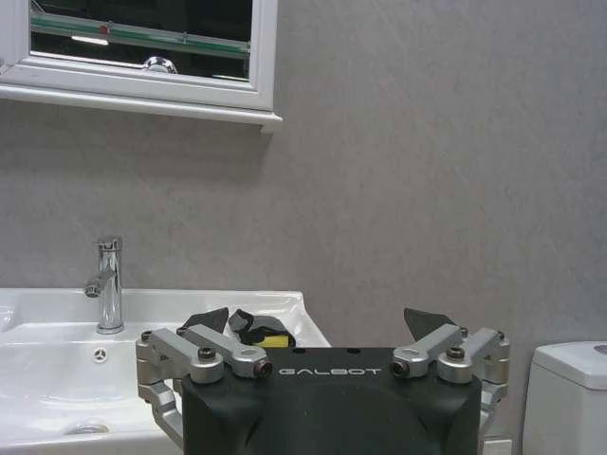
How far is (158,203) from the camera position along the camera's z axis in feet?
2.640

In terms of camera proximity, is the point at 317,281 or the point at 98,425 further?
the point at 317,281

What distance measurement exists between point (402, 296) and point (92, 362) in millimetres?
704

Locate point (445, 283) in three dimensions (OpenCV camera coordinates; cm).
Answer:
(38.4, 14.0, 96.8)

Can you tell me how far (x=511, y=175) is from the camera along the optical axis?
980 millimetres

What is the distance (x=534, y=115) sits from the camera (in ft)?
3.208

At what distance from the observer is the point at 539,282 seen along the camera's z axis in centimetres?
102.6

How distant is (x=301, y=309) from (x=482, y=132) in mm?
649

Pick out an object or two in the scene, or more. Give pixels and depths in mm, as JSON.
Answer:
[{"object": "vanity", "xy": [303, 329], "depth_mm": 757}]

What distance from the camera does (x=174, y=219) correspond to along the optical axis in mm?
815

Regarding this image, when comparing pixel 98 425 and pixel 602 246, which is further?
pixel 602 246

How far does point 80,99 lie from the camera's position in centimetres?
65.4

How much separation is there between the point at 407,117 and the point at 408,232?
0.286m

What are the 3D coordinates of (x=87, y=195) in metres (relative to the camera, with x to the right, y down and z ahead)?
(-0.443, -0.073, 0.774)

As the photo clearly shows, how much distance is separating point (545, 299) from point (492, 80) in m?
0.620

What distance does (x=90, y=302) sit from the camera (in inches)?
30.29

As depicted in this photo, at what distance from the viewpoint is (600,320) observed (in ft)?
3.531

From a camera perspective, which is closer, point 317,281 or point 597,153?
point 317,281
